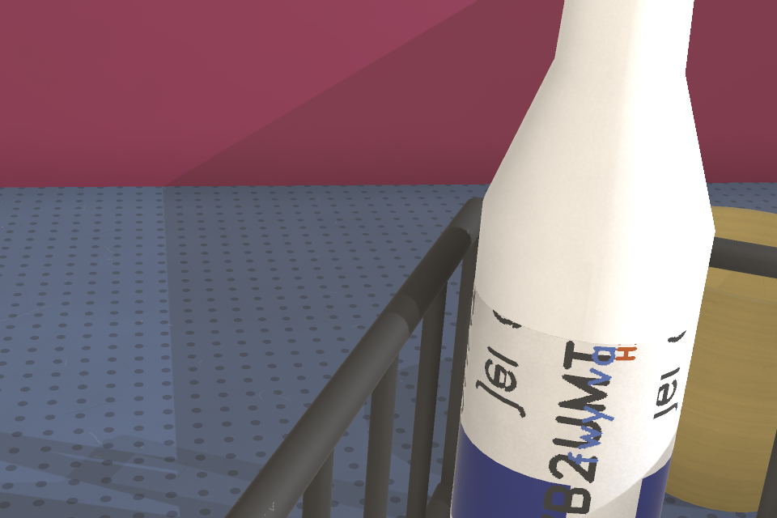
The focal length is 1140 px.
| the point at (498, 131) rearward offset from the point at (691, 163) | 0.438 m |
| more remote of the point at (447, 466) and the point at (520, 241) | the point at (447, 466) |
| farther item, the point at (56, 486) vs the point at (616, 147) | the point at (56, 486) |
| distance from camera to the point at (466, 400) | 0.314 m |
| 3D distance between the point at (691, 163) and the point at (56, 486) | 0.252 m |
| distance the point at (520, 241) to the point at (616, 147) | 0.032 m |
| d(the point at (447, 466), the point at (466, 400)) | 0.090 m |
